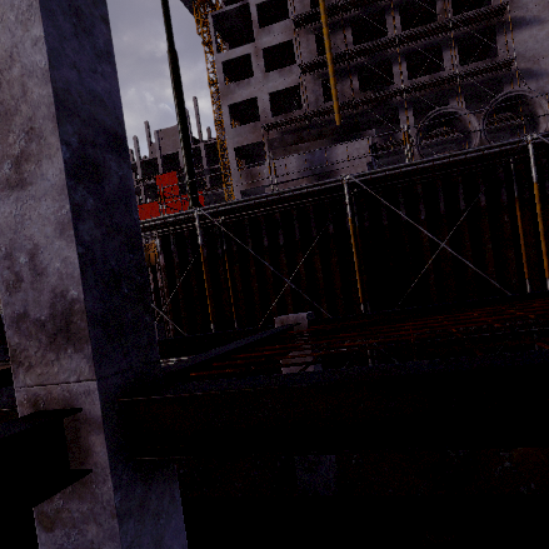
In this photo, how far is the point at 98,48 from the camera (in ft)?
9.36

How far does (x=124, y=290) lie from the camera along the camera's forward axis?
8.69ft

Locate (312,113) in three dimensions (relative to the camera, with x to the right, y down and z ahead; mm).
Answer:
(3299, -13385, 34397)

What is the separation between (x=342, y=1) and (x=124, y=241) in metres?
38.4

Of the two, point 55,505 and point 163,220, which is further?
point 163,220

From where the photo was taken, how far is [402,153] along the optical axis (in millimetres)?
33659

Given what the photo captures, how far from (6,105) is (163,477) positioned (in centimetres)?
248

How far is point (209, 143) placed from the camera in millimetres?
66506

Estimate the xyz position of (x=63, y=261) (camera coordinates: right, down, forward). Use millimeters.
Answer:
(-1192, -64, 2373)

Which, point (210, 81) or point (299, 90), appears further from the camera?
point (210, 81)

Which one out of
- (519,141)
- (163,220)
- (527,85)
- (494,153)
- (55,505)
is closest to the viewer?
(55,505)

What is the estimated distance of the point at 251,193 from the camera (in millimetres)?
41416

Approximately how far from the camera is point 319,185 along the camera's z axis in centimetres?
1032

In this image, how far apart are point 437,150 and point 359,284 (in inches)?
1213

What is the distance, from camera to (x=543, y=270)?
9.77m

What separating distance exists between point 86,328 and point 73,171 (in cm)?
90

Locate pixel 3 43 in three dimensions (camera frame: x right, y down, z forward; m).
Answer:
(-1.55, -1.32, 2.52)

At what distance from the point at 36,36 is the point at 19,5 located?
0.73 ft

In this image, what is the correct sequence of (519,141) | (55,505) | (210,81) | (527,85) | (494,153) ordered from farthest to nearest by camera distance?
1. (210,81)
2. (527,85)
3. (494,153)
4. (519,141)
5. (55,505)

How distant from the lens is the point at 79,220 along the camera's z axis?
2.40m

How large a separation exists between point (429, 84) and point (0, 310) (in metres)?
39.5

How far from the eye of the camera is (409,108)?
33552mm

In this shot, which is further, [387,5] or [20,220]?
[387,5]
